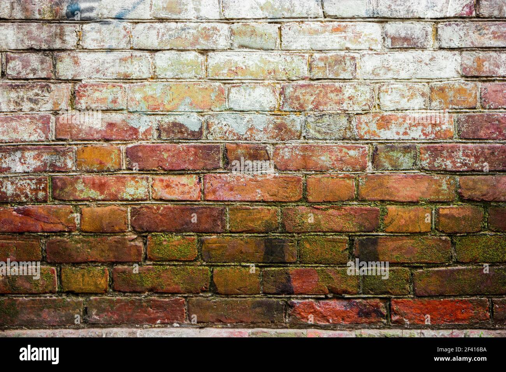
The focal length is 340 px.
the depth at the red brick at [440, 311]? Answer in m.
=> 0.761 meters.
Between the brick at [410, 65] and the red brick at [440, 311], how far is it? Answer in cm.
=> I get 55.0 centimeters.
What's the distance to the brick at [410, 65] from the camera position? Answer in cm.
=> Roughly 75.2 centimeters from the viewpoint.
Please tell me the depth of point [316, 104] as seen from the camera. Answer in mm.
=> It's 758 millimeters away.
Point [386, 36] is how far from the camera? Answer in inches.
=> Roughly 29.7 inches.
